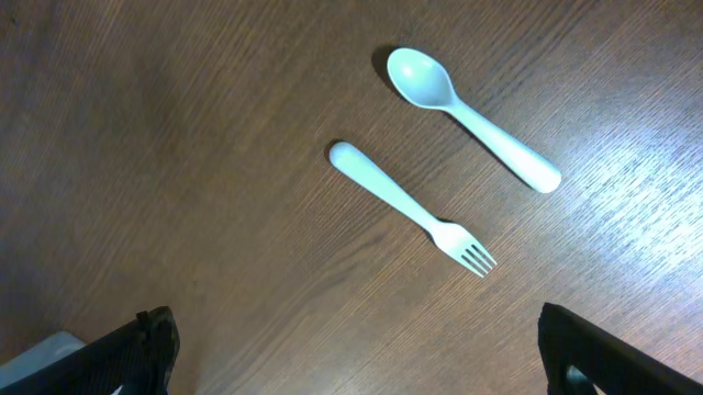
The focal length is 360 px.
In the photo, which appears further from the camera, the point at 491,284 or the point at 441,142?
the point at 491,284

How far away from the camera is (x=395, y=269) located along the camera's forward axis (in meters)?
0.31

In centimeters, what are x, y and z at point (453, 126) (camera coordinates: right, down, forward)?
(8.1, -5.4, 27.5)

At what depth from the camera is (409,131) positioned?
279 mm

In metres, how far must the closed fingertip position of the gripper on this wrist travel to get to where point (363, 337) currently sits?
0.26

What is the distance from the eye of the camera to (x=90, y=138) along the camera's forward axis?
308 mm

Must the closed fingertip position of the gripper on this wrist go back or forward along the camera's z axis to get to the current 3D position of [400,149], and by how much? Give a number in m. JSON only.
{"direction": "forward", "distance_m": 0.189}

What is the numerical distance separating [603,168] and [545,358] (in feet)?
0.79

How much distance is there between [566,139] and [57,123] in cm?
42.2

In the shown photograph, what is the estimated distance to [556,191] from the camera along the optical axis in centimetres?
28.0

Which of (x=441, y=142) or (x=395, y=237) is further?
(x=395, y=237)

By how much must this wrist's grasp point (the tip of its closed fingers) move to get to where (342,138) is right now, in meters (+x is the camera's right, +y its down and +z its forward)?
(-0.005, -0.081, 0.191)

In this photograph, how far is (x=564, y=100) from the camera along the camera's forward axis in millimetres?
262

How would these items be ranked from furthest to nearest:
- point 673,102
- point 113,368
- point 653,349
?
point 653,349
point 673,102
point 113,368

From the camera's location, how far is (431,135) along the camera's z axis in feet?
0.91

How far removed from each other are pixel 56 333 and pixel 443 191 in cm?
42.0

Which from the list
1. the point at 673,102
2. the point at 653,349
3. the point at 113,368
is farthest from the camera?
the point at 653,349

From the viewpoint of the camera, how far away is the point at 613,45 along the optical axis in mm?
249

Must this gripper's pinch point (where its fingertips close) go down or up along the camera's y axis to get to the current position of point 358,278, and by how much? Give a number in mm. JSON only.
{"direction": "down", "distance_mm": 38}

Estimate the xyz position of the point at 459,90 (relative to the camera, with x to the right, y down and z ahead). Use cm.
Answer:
(8.4, -7.9, 26.7)

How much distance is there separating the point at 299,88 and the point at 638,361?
0.853 feet

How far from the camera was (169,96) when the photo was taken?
29.1cm

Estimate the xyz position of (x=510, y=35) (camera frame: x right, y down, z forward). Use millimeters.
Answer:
(116, -115, 254)

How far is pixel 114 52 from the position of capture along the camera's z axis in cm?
28.6

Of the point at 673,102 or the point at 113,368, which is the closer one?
the point at 113,368

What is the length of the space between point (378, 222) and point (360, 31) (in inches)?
5.92

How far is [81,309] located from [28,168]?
0.486 ft
